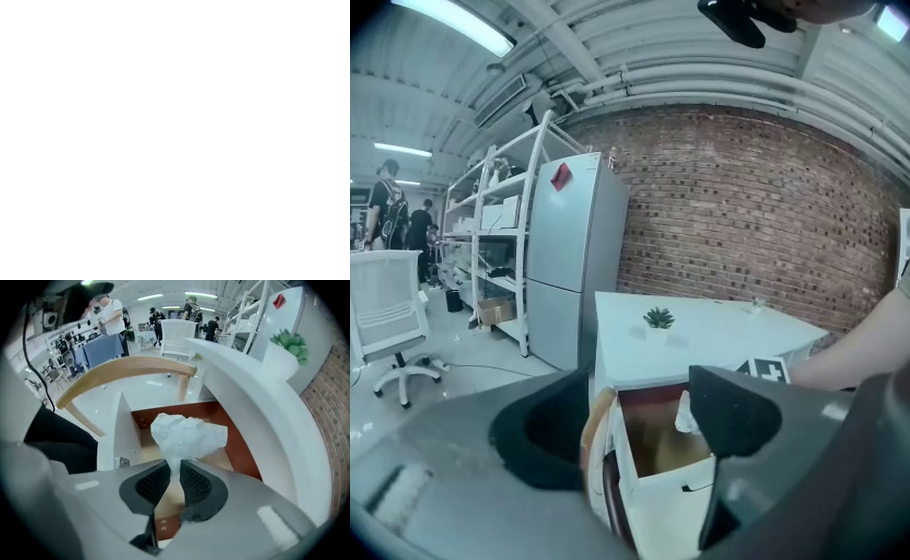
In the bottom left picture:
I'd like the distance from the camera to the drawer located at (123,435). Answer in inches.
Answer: 5.3 inches.
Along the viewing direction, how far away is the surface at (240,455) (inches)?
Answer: 7.5 inches.
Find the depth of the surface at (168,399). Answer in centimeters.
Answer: 127.9 centimeters.
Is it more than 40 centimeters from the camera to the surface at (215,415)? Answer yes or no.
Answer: No.
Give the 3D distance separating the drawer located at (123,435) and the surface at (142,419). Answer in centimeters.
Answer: 9.6 centimeters.
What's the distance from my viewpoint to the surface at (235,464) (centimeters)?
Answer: 20.6 centimeters.
